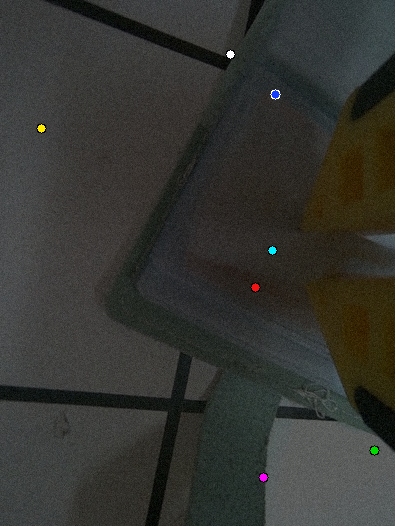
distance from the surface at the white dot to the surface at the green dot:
141mm
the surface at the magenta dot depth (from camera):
100mm
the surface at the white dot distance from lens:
92mm
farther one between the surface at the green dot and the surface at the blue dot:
The surface at the green dot
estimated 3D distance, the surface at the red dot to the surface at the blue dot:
55mm
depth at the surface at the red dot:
92mm
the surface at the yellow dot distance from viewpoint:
80mm
